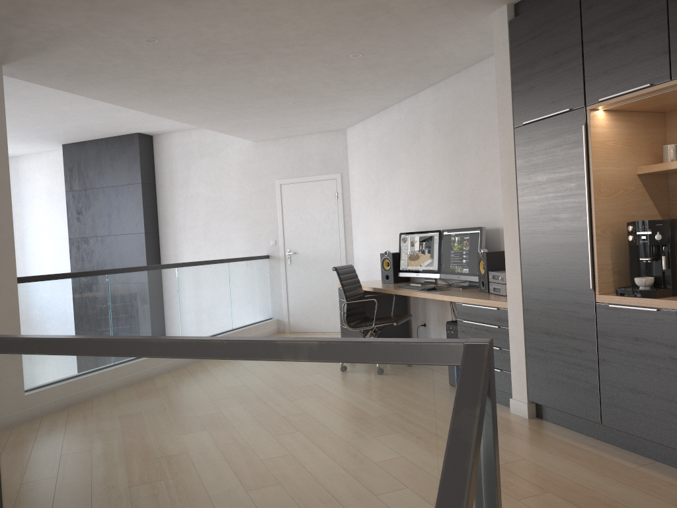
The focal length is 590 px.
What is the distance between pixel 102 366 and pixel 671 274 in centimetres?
272

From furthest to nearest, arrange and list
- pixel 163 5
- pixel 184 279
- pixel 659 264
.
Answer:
pixel 184 279 → pixel 163 5 → pixel 659 264

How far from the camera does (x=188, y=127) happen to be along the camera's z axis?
8.49 m

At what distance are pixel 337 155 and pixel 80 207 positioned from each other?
4239 millimetres

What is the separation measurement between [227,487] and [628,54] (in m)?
2.81

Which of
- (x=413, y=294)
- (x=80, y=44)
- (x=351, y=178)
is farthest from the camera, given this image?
(x=351, y=178)

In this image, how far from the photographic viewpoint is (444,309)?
5.80 metres

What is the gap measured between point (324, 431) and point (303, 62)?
3.92 meters

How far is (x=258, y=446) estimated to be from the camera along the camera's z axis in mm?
1457

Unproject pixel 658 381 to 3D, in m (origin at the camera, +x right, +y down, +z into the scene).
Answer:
(1.60, 0.64, 2.94)

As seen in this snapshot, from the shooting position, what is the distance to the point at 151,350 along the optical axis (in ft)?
5.06

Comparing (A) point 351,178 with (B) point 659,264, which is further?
(A) point 351,178

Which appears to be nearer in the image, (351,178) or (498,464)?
(498,464)

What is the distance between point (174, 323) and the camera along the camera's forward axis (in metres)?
6.30

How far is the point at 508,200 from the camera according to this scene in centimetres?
390

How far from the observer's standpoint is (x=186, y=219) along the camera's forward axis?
8.73 meters

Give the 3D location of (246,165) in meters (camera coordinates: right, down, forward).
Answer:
(-1.30, -1.26, 8.30)

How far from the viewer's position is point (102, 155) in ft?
29.1

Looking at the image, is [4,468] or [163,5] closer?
[4,468]

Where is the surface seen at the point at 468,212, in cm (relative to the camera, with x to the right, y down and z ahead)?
(118, -38, 533)

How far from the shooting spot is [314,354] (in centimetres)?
136

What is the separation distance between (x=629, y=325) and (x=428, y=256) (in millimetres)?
2766

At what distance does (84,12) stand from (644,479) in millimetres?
4006
